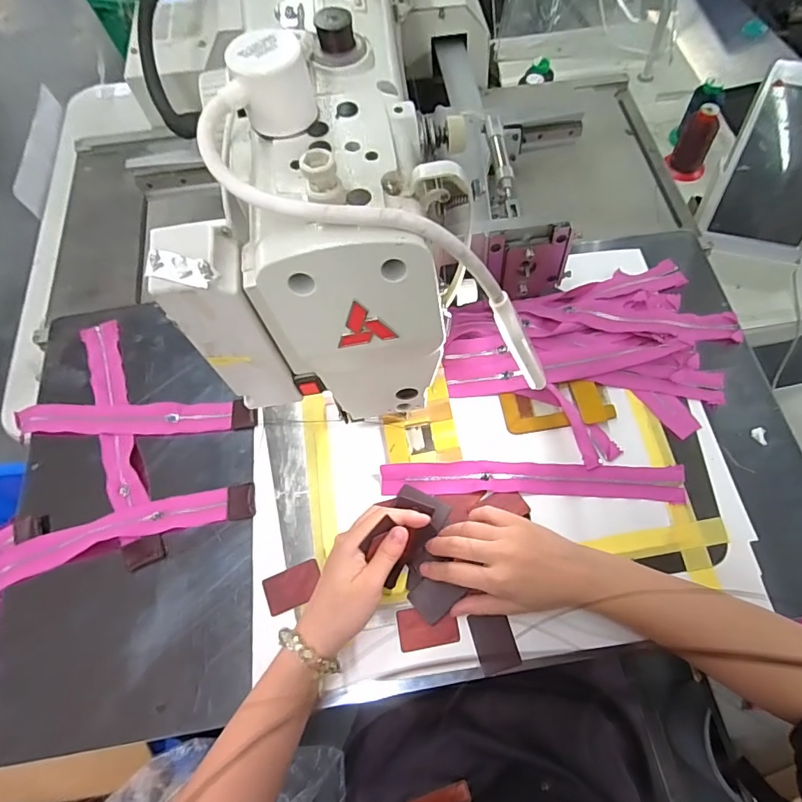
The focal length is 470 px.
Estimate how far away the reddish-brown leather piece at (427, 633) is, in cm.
41.4
